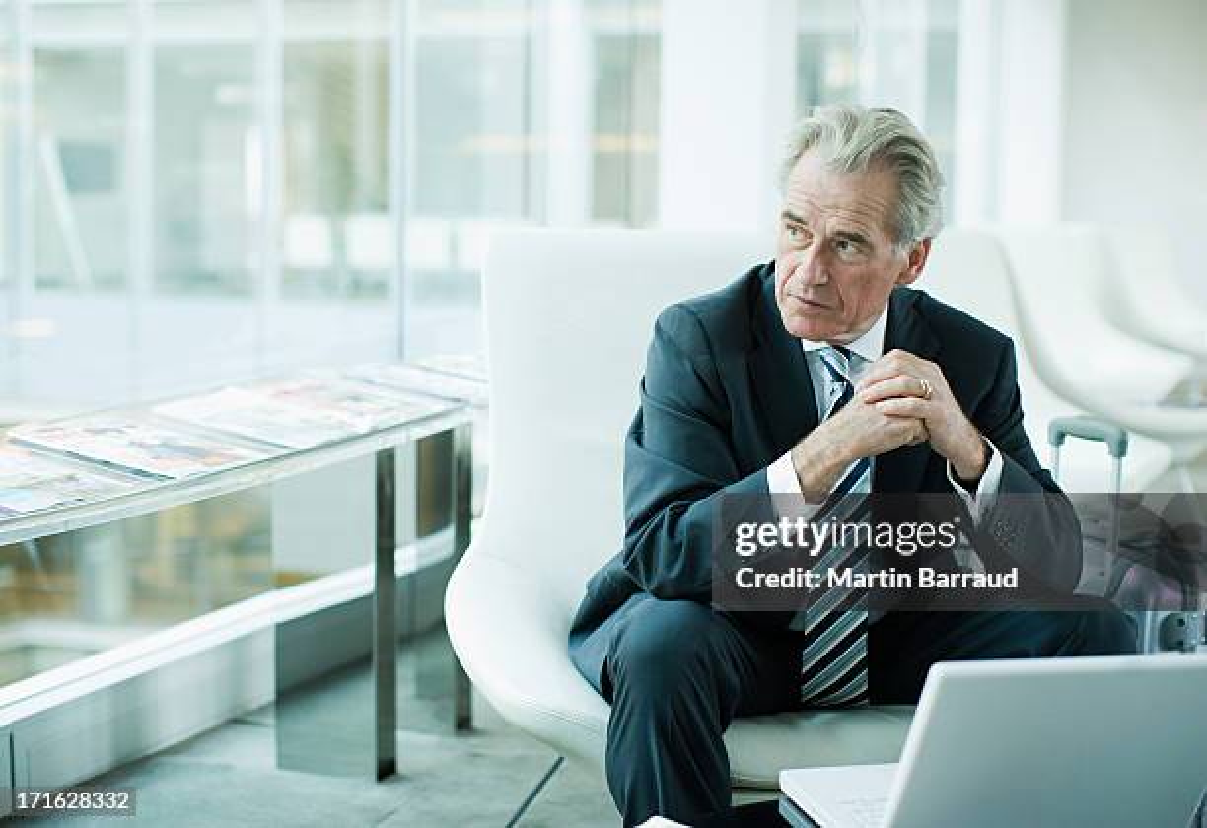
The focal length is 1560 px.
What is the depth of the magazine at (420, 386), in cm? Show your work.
Opposite edges: (357, 367), (488, 397)
True span ~ 25.0 cm
Apparent span = sqrt((488 - 357)**2 + (397 - 367)**2) = 134 px
Depth = focal length * true span / apparent span = 1560 * 25.0 / 134 = 291.0 cm
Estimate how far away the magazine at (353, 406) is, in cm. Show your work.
Opposite edges: (252, 389), (456, 409)
True span ~ 34.7 cm
Apparent span = sqrt((456 - 252)**2 + (409 - 389)**2) = 205 px
Depth = focal length * true span / apparent span = 1560 * 34.7 / 205 = 264.1 cm
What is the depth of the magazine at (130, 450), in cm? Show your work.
Opposite edges: (10, 433), (281, 453)
True span ~ 36.2 cm
Apparent span = sqrt((281 - 10)**2 + (453 - 433)**2) = 272 px
Depth = focal length * true span / apparent span = 1560 * 36.2 / 272 = 207.6 cm
